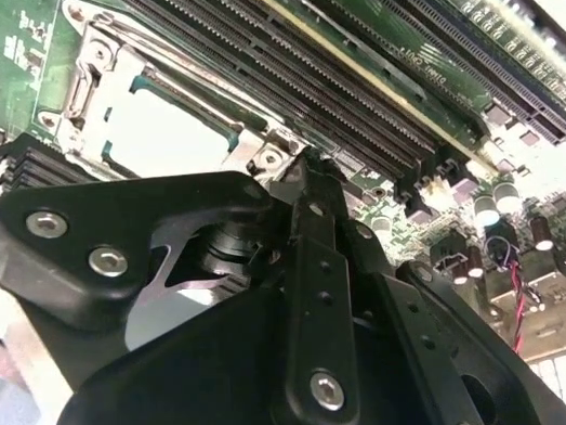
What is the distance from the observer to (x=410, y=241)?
0.619 ft

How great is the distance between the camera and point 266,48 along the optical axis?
13.4cm

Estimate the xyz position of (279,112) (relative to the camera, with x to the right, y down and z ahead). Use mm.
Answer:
(-1, -36, 153)

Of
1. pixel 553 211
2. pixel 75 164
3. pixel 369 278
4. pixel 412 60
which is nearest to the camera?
pixel 369 278

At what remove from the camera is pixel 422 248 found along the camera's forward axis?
0.19 metres

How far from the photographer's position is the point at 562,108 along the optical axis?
125 millimetres

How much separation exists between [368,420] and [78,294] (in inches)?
1.93

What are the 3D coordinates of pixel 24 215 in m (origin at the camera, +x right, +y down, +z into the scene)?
(-0.042, 0.000, 0.070)

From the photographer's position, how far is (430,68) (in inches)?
5.18

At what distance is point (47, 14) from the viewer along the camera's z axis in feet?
0.47

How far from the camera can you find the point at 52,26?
0.15 meters

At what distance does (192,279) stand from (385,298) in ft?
0.15

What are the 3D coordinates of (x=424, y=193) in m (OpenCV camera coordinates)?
(0.049, -0.007, 0.148)

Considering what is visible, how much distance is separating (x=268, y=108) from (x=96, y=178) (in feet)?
0.30

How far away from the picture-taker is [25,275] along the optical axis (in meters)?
0.07

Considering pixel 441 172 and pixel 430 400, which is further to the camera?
pixel 441 172

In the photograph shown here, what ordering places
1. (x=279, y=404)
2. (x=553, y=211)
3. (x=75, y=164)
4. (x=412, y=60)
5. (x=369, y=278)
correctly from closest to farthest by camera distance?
(x=279, y=404), (x=369, y=278), (x=412, y=60), (x=553, y=211), (x=75, y=164)

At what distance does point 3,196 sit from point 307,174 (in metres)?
0.09

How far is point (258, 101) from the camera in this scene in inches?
5.94

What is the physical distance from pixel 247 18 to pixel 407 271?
0.09m

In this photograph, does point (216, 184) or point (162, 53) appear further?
point (162, 53)

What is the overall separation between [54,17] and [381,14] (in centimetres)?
10.9

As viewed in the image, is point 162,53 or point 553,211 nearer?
point 162,53
